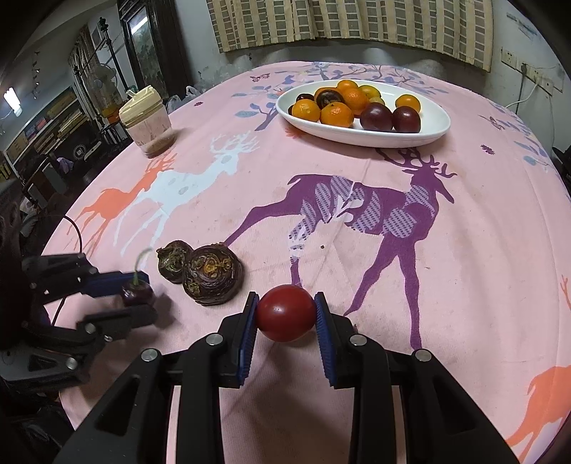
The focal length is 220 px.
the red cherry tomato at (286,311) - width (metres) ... 0.03
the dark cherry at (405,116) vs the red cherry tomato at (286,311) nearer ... red cherry tomato
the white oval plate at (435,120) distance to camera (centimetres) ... 23
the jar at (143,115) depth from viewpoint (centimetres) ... 26
